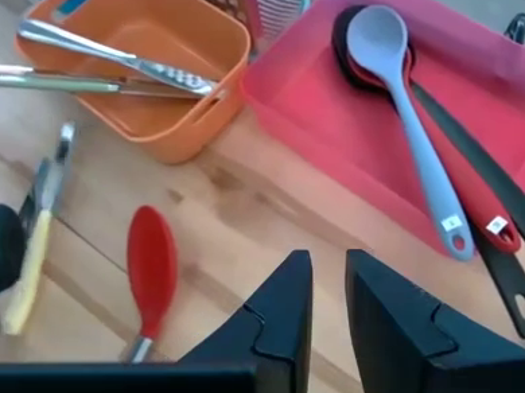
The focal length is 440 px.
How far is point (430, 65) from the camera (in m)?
0.447
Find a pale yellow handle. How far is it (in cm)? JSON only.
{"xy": [14, 323], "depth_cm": 37.6}
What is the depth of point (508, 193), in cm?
32.3
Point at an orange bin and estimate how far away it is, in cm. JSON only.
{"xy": [139, 14], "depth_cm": 48.4}
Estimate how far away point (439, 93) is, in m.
0.439
